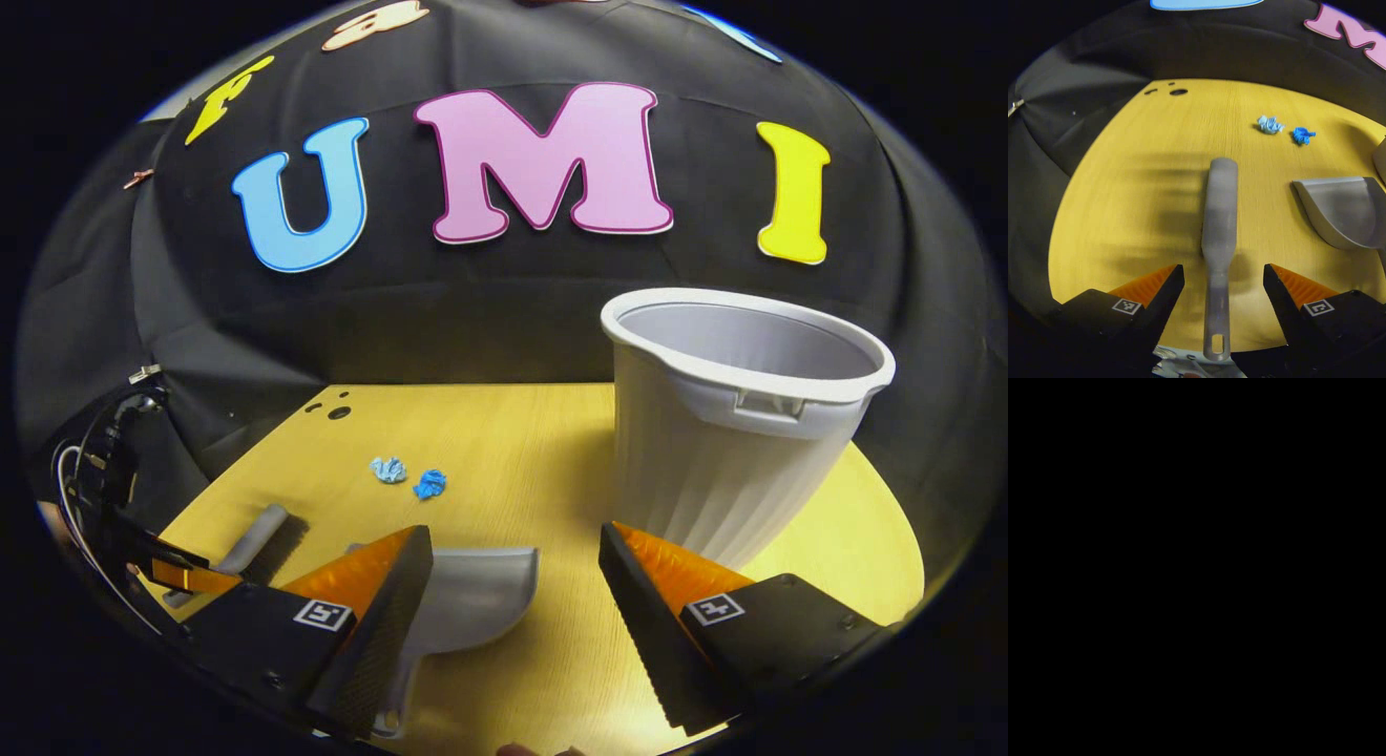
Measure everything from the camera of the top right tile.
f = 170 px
[INFO] real distance the wooden desktop at (1141, 173) to the grey dustpan at (1348, 210): 35.4 cm
[INFO] the spot at pixel (1137, 221) to the spot at pixel (1246, 184) dist: 16.9 cm
[INFO] camera range gap the wooden desktop at (1141, 173) over the spot at pixel (1214, 318): 15.5 cm
[INFO] the grey dustpan at (1348, 210) camera depth: 19.4 cm
[INFO] camera depth of the spot at pixel (1137, 221): 22.0 cm
